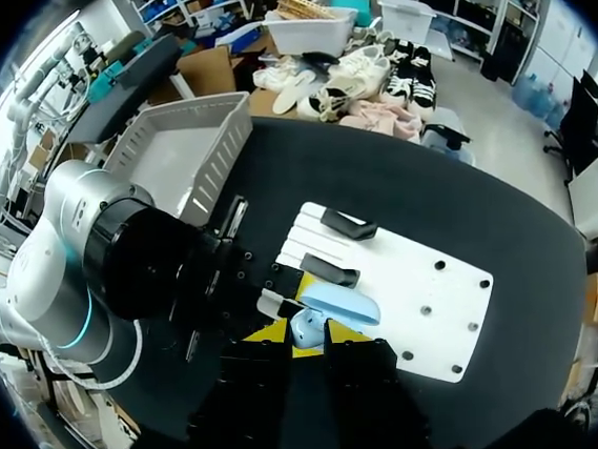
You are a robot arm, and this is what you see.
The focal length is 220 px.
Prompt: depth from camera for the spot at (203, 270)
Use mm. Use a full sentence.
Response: From the lens, the spot at (203, 270) is about 143 millimetres away.

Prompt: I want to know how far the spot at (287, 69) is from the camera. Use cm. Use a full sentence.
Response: From where the picture was taken, the spot at (287, 69) is about 75.5 centimetres away.

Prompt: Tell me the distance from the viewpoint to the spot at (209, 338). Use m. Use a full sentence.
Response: The spot at (209, 338) sits 0.267 metres from the camera.

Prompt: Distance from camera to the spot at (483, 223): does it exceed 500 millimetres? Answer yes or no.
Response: No

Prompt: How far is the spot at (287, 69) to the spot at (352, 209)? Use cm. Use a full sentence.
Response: A straight line from the spot at (287, 69) to the spot at (352, 209) would be 77.9 centimetres long.

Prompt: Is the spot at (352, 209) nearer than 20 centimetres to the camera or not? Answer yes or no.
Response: No

